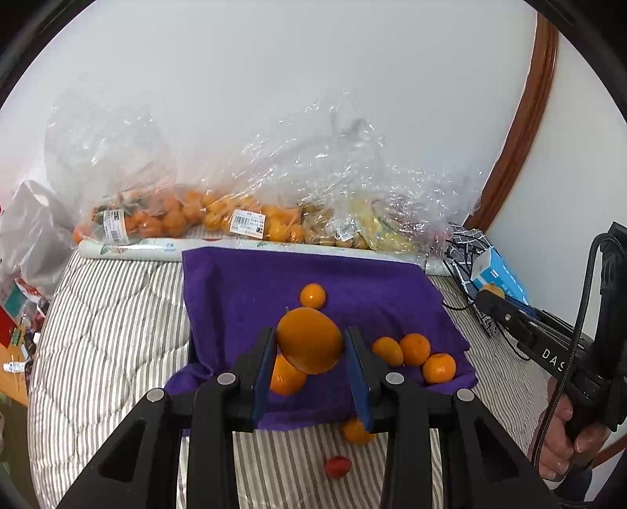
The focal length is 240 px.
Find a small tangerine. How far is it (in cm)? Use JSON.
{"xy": [312, 295], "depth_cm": 28.9}
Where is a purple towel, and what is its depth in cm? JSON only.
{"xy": [243, 289], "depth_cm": 29.5}
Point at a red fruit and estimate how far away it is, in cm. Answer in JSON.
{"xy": [338, 466], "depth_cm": 16.6}
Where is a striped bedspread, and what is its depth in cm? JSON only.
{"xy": [106, 313], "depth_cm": 22.1}
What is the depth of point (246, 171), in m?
0.340
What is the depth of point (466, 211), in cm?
59.8
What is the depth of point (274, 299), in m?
0.302
